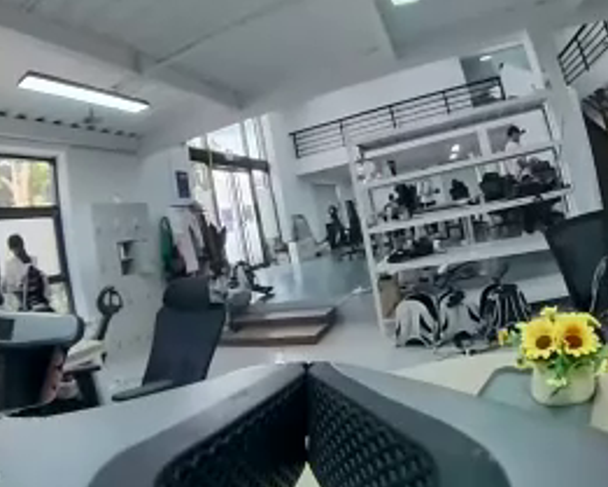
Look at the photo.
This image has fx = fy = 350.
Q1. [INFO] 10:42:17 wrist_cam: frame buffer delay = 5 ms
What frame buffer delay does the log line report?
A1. 5 ms

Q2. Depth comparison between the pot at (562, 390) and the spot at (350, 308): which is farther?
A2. The spot at (350, 308).

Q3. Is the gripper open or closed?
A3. The gripper looks closed, with its two fingers meeting at the tips.

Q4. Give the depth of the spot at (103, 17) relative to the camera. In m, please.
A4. 2.01 metres.

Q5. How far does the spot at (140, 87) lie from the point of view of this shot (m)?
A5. 3.26 metres.

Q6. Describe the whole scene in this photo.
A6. The photo shows a bright, high-ceilinged indoor space that looks like an office or workshop, with black office chairs, tall windows and a white shelving unit holding various dark items. Clothes or bags hang near the wall by the windows, and a small pot of yellow flowers sits at the lower right. Dark gripper parts with a textured surface fill the bottom of the view.

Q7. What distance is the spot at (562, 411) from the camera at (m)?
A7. 0.55 metres.

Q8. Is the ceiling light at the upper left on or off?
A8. It is on.

